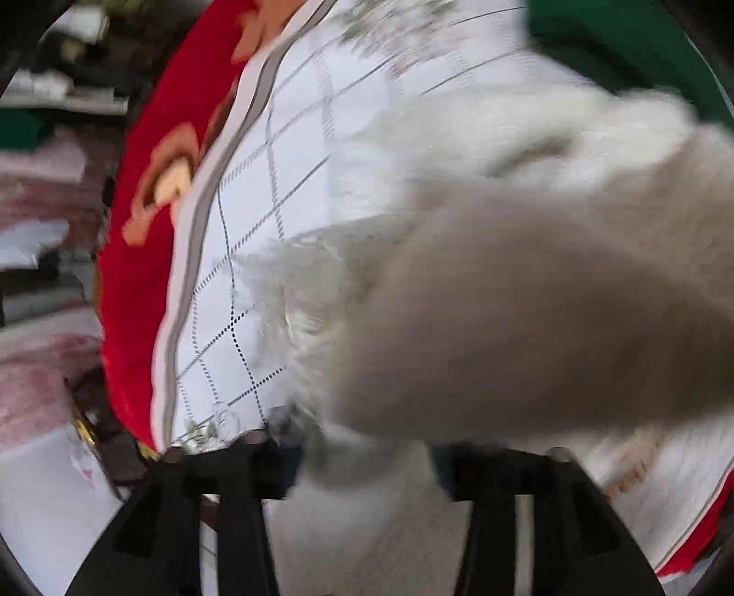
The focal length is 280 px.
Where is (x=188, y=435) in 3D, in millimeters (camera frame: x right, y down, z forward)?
(-180, 132, 221)

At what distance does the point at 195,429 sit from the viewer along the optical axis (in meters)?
0.216

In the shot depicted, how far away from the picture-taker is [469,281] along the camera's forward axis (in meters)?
0.106

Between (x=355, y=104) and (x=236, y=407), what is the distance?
0.227 metres

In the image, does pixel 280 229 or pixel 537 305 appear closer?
pixel 537 305

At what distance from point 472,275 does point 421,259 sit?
23 mm

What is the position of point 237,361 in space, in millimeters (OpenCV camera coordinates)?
(-93, 40, 186)

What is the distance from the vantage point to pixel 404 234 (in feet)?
0.415

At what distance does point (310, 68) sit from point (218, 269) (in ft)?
0.534

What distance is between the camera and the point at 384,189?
13.7cm

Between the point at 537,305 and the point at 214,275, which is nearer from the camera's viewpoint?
the point at 537,305

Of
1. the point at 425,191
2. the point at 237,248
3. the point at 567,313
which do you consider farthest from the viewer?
the point at 237,248

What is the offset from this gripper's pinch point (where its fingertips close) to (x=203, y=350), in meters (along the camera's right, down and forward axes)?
(-0.133, 0.000, 0.070)

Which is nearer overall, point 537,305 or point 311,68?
point 537,305

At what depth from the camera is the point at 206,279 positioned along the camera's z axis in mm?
194

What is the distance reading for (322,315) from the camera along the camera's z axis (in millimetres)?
134

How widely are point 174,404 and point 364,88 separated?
319 millimetres

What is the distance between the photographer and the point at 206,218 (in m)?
0.191

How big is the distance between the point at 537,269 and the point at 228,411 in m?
0.226

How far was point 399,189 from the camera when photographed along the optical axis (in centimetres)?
13.3

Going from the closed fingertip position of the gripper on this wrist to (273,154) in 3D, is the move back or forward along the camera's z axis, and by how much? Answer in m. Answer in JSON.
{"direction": "forward", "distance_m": 0.031}

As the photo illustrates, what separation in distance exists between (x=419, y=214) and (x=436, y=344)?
0.061 m

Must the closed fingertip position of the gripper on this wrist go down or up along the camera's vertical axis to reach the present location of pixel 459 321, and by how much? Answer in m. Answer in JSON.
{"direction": "up", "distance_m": 0.030}

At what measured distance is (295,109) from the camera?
0.151 m

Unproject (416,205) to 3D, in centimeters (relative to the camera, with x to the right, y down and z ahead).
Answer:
(2.4, -4.8, 12.9)

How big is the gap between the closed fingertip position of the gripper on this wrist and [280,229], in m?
0.106

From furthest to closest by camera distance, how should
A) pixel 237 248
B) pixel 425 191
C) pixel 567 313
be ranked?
pixel 237 248 > pixel 425 191 > pixel 567 313
